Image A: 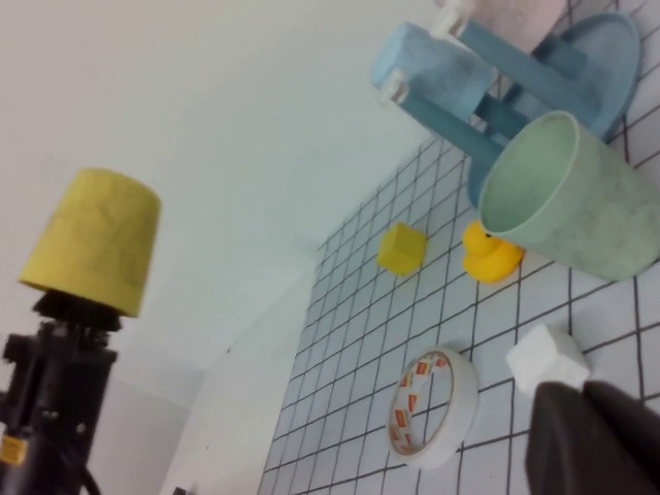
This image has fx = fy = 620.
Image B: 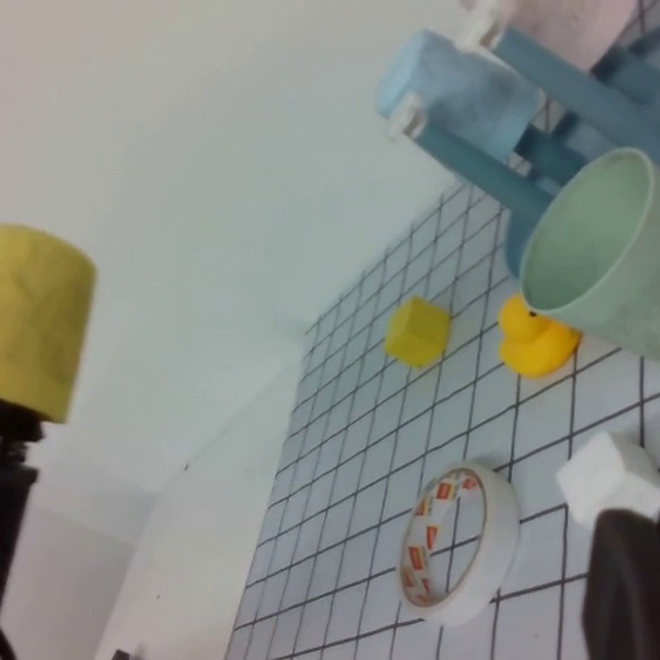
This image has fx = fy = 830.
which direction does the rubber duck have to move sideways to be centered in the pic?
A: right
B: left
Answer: B
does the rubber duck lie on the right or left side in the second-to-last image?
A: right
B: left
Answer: A
